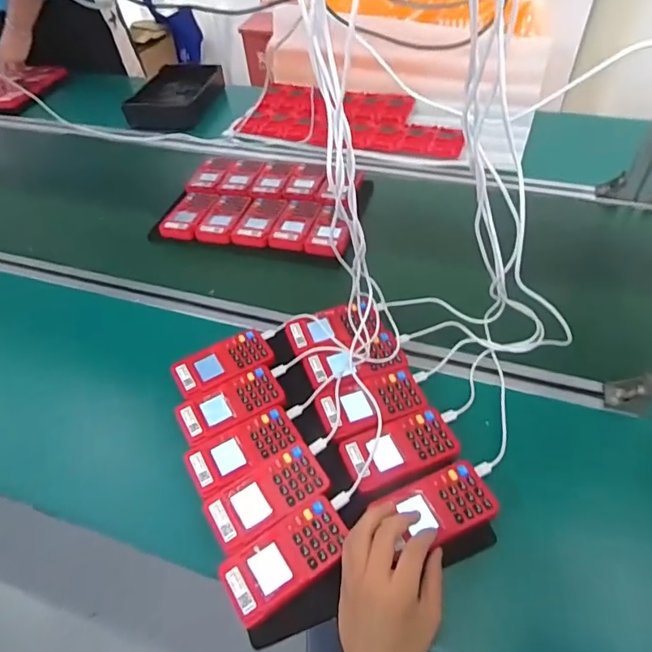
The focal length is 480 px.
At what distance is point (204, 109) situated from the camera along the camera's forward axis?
1164 millimetres

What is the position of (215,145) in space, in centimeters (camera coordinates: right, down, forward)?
(-22.8, -37.2, 99.3)

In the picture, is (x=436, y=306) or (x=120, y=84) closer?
(x=436, y=306)

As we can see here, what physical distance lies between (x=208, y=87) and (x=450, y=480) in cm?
109.0

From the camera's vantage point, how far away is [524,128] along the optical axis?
98.7 centimetres

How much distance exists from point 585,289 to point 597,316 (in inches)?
2.28

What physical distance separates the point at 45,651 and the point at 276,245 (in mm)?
1637

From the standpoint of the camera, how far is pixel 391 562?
1.319ft

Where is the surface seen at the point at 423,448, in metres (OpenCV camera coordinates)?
(0.103, 0.129, 0.507)

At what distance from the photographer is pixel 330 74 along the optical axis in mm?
334

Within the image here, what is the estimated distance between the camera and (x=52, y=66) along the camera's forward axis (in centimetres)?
133.6

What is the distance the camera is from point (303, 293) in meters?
0.864

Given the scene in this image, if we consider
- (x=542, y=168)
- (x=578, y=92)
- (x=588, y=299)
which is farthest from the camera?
(x=578, y=92)

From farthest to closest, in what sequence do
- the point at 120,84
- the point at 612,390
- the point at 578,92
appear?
the point at 578,92, the point at 120,84, the point at 612,390

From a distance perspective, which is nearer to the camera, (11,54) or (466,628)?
(466,628)

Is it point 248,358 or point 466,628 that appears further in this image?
point 466,628

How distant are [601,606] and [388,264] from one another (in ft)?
2.021

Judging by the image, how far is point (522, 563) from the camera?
0.773 meters

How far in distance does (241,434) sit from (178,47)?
2541 millimetres

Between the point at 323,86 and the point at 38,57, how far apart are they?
4.498ft

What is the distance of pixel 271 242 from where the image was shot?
2.536 ft

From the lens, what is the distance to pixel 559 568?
755mm

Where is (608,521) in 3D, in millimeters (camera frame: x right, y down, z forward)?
(437, 303, 745)
